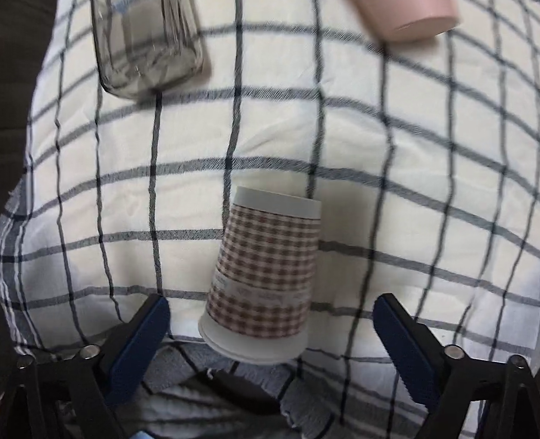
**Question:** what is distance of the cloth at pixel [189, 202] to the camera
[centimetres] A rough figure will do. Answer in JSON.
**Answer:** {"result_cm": 19}

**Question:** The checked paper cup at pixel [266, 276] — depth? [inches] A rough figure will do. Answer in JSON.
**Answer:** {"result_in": 5}

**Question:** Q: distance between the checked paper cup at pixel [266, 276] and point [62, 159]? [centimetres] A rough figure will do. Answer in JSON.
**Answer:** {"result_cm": 22}

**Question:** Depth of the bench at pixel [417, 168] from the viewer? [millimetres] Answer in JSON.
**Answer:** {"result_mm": 168}

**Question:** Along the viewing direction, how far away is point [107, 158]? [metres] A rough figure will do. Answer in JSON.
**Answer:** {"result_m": 0.19}

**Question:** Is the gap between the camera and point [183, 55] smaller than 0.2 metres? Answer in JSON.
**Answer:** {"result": true}

